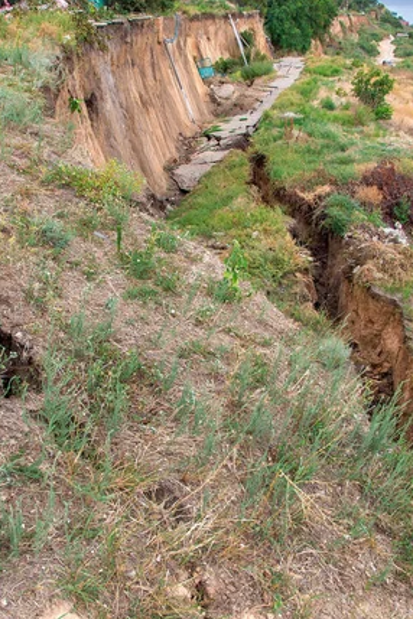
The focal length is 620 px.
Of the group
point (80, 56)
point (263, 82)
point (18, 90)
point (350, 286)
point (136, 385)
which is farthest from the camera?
point (263, 82)

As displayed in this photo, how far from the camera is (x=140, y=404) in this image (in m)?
3.84

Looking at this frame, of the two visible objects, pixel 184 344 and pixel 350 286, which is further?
pixel 350 286

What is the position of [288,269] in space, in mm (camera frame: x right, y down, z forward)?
(1255, -617, 9635)

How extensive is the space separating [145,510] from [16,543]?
2.45ft

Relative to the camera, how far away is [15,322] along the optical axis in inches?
162

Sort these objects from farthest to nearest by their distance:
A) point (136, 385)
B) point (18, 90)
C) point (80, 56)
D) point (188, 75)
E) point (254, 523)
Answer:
point (188, 75) → point (80, 56) → point (18, 90) → point (136, 385) → point (254, 523)

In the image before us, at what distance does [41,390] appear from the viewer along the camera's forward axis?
12.4ft

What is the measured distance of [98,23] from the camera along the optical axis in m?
13.5

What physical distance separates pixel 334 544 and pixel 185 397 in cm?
122

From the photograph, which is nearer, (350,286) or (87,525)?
(87,525)

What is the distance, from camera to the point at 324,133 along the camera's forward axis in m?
14.9

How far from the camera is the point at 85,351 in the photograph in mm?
3974

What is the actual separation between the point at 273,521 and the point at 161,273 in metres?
2.64

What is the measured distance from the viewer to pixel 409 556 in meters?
3.62

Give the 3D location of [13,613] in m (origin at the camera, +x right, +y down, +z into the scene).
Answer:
(-0.79, 1.24, 2.46)

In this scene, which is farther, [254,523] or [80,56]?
[80,56]

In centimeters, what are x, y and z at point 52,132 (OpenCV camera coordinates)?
(-184, -212, 750)

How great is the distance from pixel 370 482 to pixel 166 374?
1478 millimetres

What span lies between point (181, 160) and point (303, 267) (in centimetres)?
809

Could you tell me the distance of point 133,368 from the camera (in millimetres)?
3974

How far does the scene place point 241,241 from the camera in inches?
409

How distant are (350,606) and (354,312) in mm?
6240
